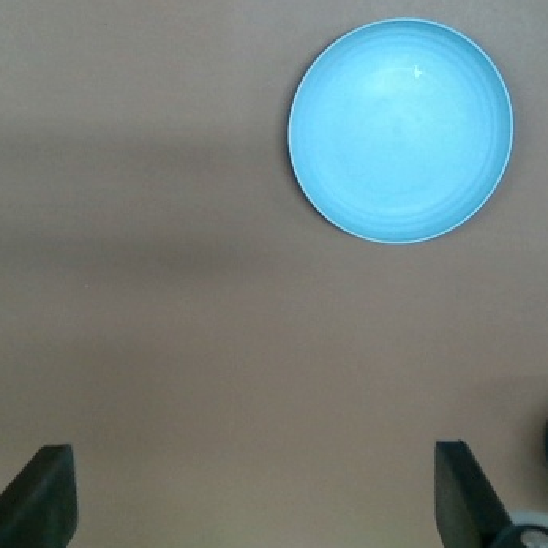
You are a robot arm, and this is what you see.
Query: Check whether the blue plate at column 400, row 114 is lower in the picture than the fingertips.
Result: no
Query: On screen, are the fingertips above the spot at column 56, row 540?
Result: yes
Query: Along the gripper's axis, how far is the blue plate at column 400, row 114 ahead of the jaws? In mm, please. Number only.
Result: 408
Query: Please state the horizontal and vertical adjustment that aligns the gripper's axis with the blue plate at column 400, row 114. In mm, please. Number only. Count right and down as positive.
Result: 108, -117
